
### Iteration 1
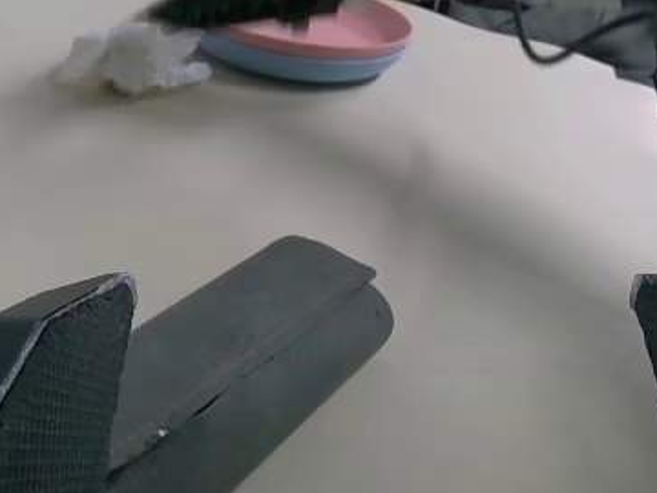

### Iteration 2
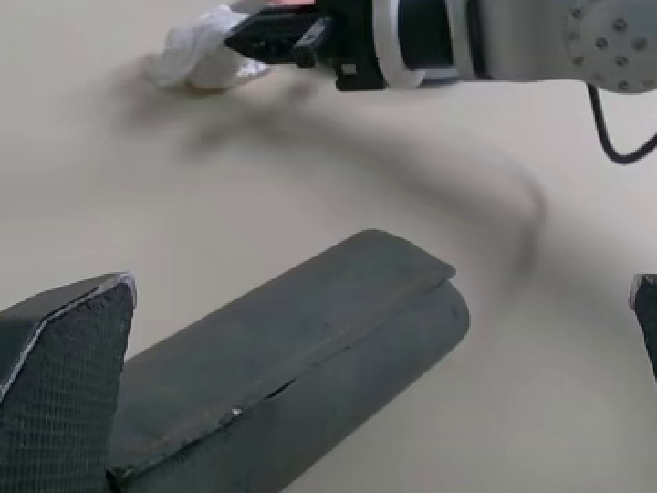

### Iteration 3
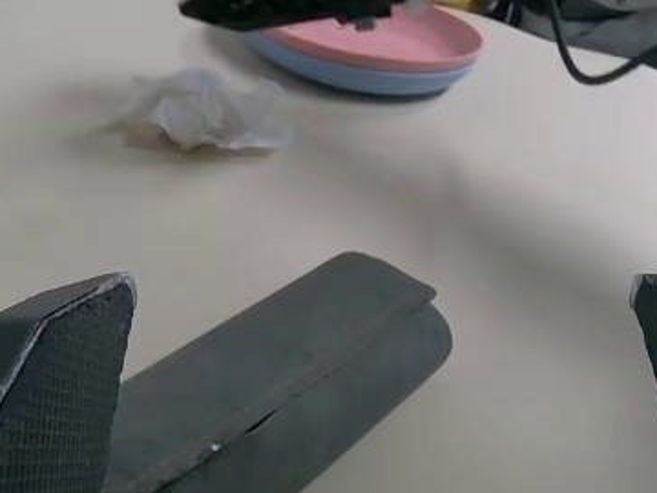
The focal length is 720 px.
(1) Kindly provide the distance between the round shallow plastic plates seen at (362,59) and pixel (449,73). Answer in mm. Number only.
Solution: 73
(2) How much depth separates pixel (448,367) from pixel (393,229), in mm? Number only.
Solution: 78
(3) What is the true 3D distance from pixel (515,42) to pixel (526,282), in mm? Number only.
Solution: 402
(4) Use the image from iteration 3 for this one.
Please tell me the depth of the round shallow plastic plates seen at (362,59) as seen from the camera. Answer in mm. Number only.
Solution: 501
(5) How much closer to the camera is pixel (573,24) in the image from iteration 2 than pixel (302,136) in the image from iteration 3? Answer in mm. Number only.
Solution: 117
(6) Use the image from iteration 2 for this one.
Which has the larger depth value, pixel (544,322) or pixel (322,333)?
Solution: pixel (544,322)
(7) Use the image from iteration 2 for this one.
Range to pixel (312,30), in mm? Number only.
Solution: 383
